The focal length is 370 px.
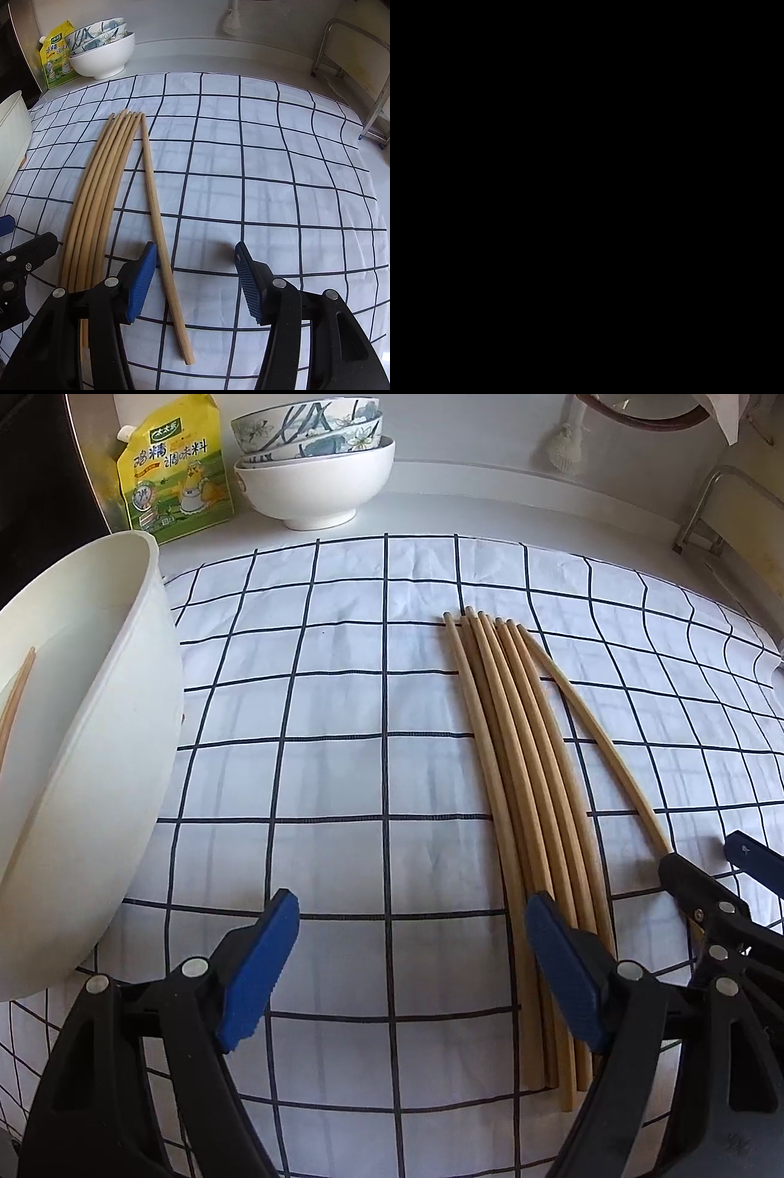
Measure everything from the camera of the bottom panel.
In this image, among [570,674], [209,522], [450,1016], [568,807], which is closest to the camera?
[450,1016]

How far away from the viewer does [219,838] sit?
143 millimetres

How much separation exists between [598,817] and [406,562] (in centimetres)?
19.1

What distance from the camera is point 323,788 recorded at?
152mm

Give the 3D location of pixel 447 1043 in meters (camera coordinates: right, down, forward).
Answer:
(0.019, 0.093, 0.109)

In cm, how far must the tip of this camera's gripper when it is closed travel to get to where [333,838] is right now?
3.8

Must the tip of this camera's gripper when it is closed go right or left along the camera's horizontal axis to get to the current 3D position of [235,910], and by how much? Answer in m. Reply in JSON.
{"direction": "left", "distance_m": 0.069}

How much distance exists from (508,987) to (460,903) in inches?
1.49

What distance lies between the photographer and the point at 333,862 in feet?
0.454

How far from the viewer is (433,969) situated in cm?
12.1

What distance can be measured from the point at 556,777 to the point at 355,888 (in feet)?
0.312

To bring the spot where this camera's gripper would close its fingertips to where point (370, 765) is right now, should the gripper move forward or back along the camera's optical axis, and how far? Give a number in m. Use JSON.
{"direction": "forward", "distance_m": 0.027}

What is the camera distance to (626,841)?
141 mm

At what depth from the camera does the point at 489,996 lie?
0.116 meters

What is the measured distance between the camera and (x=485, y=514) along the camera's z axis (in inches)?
11.02

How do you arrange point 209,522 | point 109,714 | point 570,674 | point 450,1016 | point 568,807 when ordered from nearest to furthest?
1. point 109,714
2. point 450,1016
3. point 568,807
4. point 570,674
5. point 209,522

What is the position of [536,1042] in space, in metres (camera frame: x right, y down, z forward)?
(0.053, 0.097, 0.107)

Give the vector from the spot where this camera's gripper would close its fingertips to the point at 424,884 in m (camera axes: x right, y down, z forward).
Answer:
(0.005, -0.002, 0.006)

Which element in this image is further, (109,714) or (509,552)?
(509,552)

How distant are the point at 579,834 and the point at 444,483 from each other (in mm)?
372

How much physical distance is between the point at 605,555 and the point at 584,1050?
389 mm

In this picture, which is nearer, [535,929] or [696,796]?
[535,929]

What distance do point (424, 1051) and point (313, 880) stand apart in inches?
3.04

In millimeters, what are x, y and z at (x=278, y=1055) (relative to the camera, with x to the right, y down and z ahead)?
(-44, 100, 106)

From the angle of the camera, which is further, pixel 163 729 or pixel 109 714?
pixel 163 729

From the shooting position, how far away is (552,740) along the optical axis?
16.0 centimetres

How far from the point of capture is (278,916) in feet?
0.325
